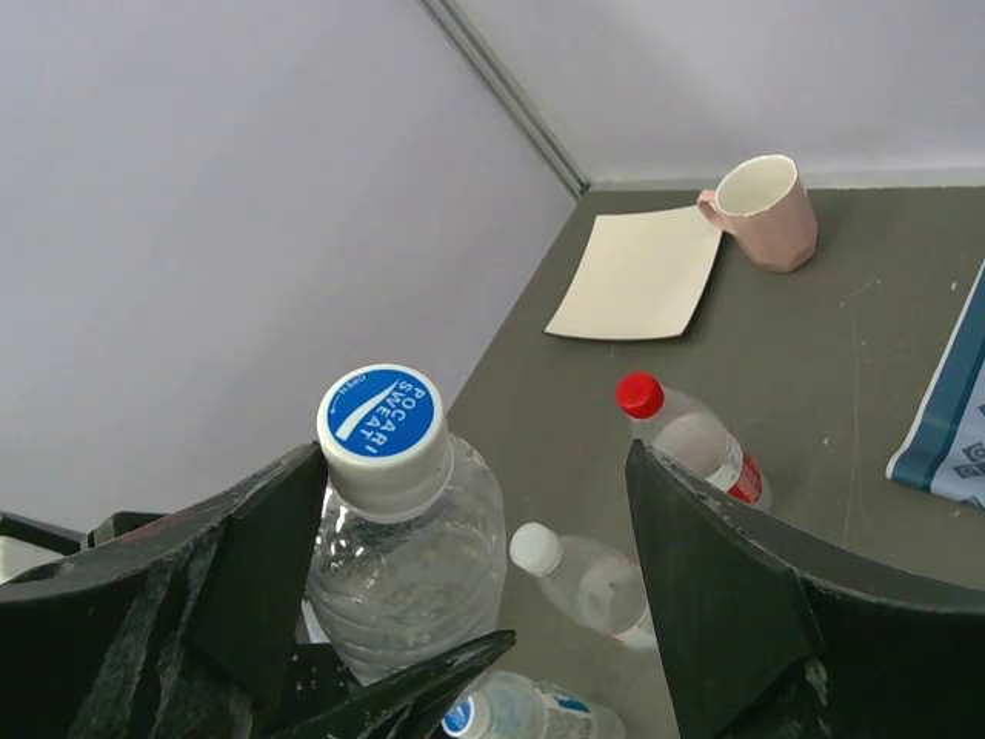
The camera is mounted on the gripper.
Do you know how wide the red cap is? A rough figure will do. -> about 3 cm
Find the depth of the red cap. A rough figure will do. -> about 43 cm
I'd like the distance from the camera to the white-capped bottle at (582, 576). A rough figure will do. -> about 44 cm
